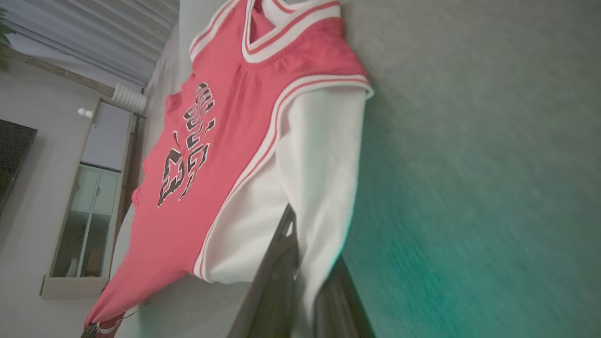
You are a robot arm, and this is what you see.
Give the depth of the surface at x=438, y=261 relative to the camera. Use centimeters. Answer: 10.1 cm.
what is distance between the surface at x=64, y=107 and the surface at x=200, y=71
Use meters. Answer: 3.294 m.
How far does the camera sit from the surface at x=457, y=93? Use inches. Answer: 4.1 in.
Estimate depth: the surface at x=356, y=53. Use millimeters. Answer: 143 mm.
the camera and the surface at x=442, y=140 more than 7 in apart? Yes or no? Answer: No.
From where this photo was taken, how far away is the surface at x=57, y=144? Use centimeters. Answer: 217.3 cm.
